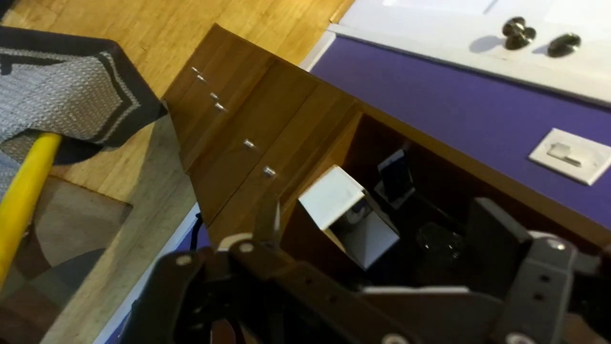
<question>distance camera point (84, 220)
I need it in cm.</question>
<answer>153.8 centimeters</answer>
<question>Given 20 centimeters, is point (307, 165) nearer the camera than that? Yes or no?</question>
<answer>No</answer>
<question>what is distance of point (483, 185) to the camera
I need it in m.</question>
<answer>0.420 meters</answer>
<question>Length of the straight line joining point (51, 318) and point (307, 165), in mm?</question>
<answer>1806 millimeters</answer>
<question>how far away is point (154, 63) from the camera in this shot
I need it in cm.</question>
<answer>145.2 centimeters</answer>
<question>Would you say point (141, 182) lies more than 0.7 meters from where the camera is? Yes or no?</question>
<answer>Yes</answer>
